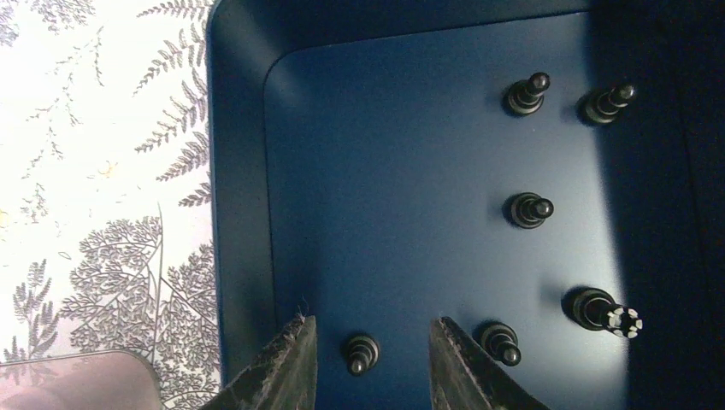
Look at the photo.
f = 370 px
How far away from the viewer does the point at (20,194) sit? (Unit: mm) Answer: 193
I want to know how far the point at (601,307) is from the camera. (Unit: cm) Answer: 14.9
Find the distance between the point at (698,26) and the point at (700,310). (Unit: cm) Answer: 11.8
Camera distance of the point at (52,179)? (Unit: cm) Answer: 19.2
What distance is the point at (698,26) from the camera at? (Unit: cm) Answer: 15.3
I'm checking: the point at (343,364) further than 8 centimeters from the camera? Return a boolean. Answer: True
